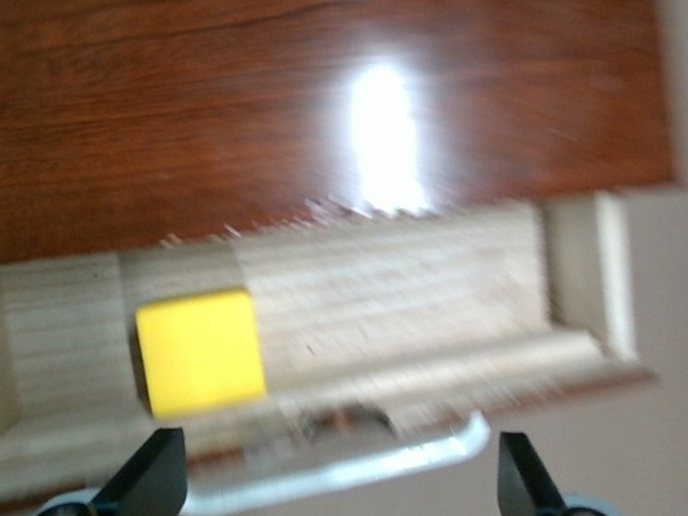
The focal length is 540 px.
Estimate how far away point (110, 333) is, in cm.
27.2
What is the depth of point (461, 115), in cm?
22.3
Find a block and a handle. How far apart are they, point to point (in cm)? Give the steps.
Block: pixel (201, 352), depth ≈ 24.0 cm
Handle: pixel (338, 471), depth ≈ 26.9 cm
Offset in the image plane ≈ 8.8 cm
Depth offset = 26.9 − 24.0 = 2.9 cm
Total distance = √(offset in the image plane² + depth offset²) = √(8.8² + 2.9²) = 9.3 cm
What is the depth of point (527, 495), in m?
0.12
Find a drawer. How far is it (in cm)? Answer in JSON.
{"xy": [393, 290], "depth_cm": 30.9}
